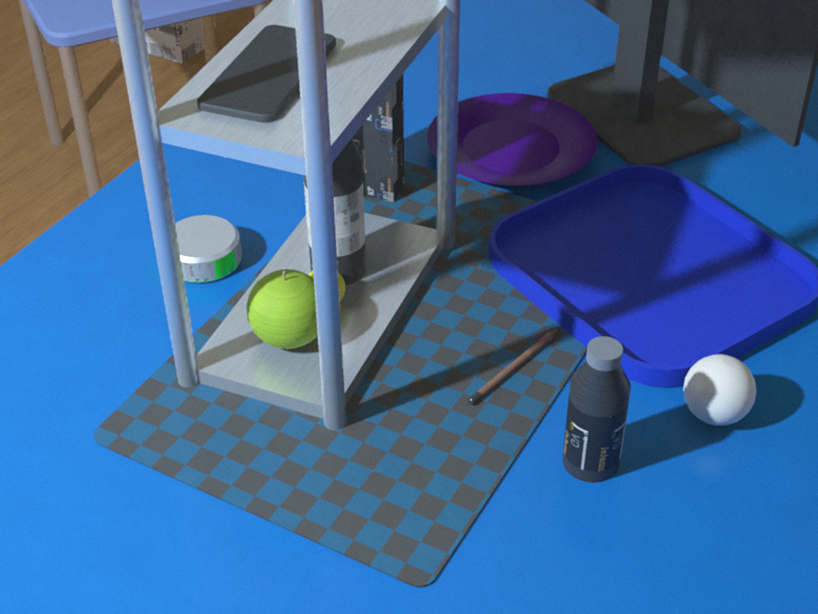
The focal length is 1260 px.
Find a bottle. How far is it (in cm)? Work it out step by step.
Position in the image: (597, 413)
Edges: (568, 405), (626, 413)
Apparent span = √((626 − 568)² + (413 − 405)²) = 59 px
Real span ≈ 5.1 cm
Distance from the camera = focal length × real span / apparent span = 1260 × 5.1 / 59 = 108.9 cm
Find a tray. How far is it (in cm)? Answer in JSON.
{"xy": [654, 270], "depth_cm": 137.1}
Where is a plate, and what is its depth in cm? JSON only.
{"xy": [518, 139], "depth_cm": 157.0}
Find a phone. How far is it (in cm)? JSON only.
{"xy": [259, 77], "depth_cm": 109.4}
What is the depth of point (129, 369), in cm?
126.5
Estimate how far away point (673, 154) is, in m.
1.536
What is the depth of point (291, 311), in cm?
120.8
